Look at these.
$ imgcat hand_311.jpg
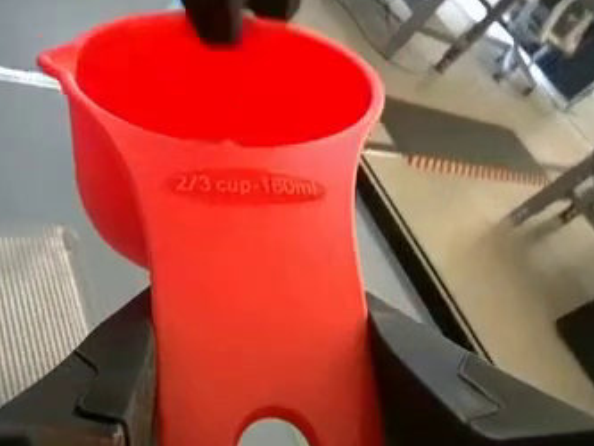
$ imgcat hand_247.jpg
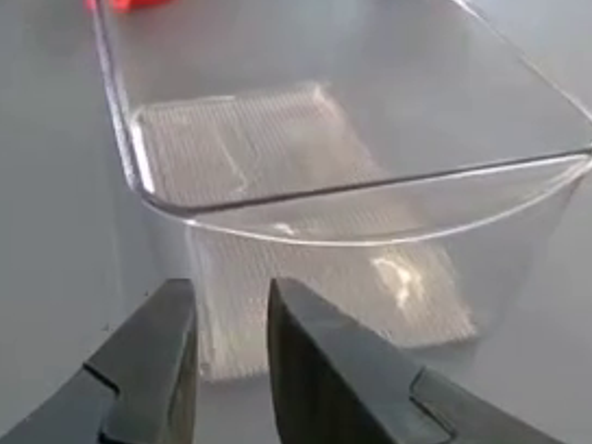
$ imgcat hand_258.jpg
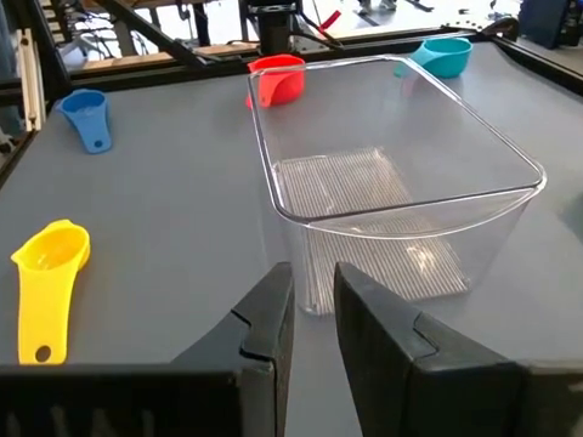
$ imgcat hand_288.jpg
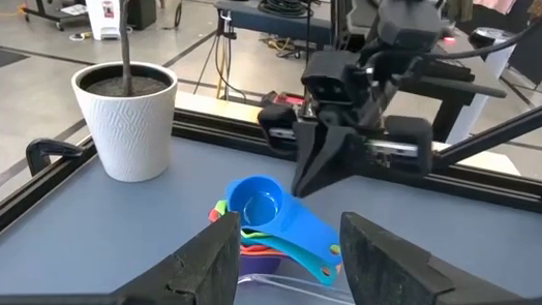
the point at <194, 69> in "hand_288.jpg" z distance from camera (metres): 3.24
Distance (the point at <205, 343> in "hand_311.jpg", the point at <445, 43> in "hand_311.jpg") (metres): 4.37
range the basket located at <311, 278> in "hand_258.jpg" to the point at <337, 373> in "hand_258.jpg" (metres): 0.06
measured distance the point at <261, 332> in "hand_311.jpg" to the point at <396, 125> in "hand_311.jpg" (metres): 3.10
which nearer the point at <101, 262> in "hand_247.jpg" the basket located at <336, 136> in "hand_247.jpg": point at <101, 262> in "hand_247.jpg"
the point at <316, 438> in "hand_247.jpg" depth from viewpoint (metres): 0.09
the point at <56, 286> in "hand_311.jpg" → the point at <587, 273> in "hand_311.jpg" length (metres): 3.40
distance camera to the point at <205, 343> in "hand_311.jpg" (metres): 0.08
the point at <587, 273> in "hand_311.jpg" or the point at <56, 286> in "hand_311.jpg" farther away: point at <587, 273> in "hand_311.jpg"
